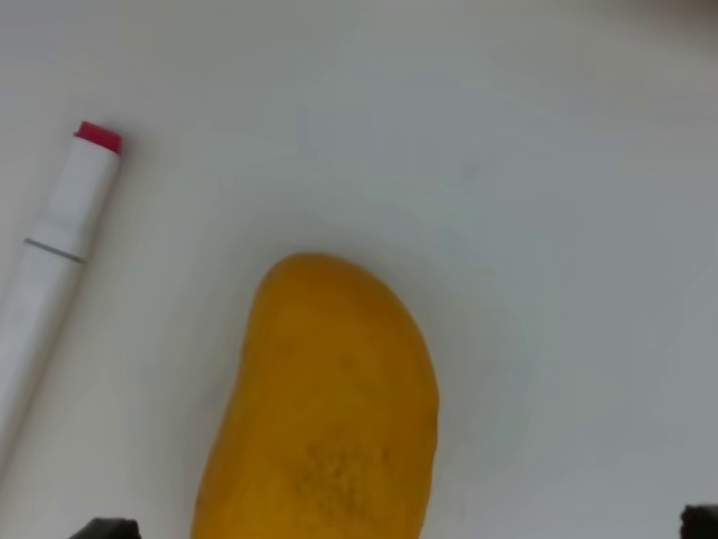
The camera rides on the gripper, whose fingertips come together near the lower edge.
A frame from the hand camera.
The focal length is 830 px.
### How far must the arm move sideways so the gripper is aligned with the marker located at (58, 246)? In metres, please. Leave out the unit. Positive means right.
-0.094

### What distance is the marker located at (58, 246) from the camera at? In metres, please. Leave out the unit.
0.228

